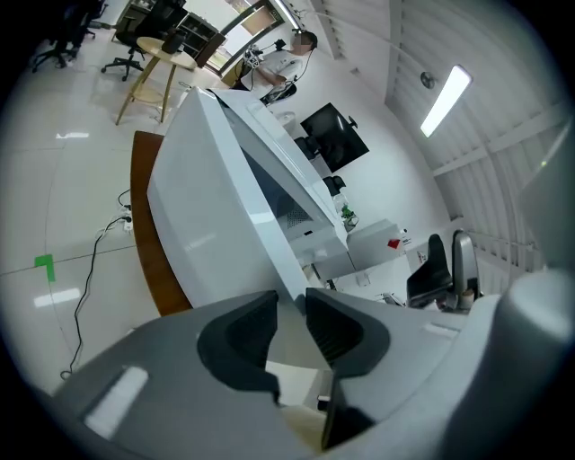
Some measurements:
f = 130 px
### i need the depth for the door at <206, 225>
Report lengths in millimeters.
Its depth is about 98 mm.

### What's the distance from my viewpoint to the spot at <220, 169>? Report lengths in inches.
That's 3.3 in.

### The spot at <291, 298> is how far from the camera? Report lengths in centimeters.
Looks like 9.0 cm.

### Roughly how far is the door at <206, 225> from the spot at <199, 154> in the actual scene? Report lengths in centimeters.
Roughly 5.8 cm.

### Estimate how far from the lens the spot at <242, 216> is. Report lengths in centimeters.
I'd estimate 8.7 cm.

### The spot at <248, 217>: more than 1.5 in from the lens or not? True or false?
true

